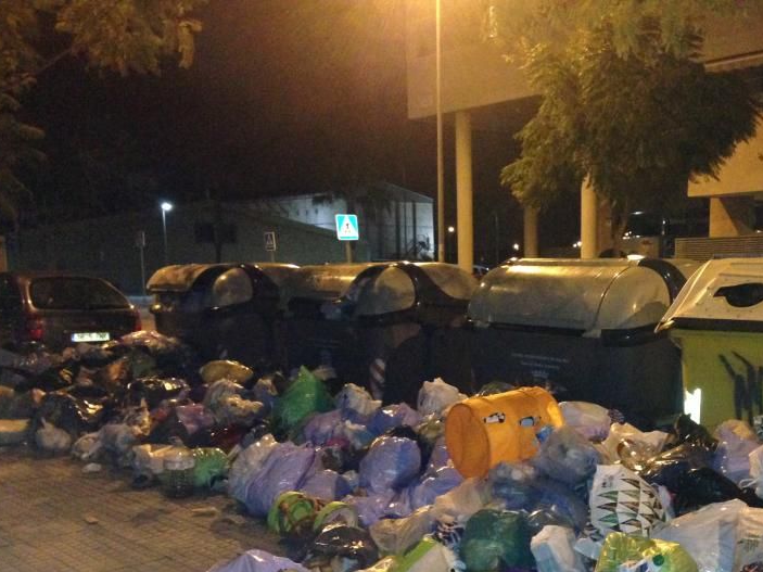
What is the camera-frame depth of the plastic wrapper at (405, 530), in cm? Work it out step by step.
Edge pixels: (371, 537), (434, 518)
Actual size across the view ≈ 35.7 cm
Size in pixels = √((434 − 371)² + (537 − 518)²) = 66 px
Focal length ≈ 960 px
Depth = focal length × actual size / size in pixels = 960 × 35.7 / 66 = 519.3 cm
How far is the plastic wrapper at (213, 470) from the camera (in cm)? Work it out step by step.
Edge pixels: (210, 447), (210, 488)
Actual size across the view ≈ 30.6 cm
Size in pixels = 488 − 447 = 41 px
Depth = focal length × actual size / size in pixels = 960 × 30.6 / 41 = 716.5 cm
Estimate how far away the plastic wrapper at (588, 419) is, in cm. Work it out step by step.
Edge pixels: (558, 404), (609, 430)
Actual size across the view ≈ 36.9 cm
Size in pixels = √((609 − 558)² + (430 − 404)²) = 57 px
Depth = focal length × actual size / size in pixels = 960 × 36.9 / 57 = 621.5 cm
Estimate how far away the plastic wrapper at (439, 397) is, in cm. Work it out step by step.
Edge pixels: (417, 397), (466, 397)
Actual size across the view ≈ 37.3 cm
Size in pixels = 466 − 417 = 49 px
Depth = focal length × actual size / size in pixels = 960 × 37.3 / 49 = 730.8 cm
